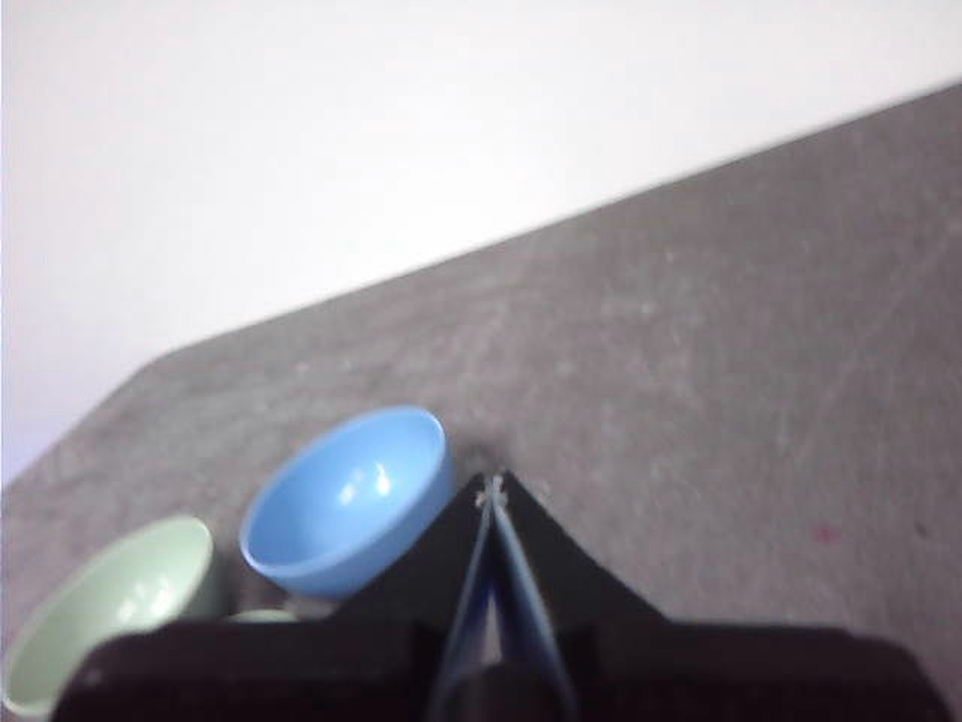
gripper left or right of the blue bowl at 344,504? right
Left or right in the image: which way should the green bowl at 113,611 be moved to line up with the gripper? right
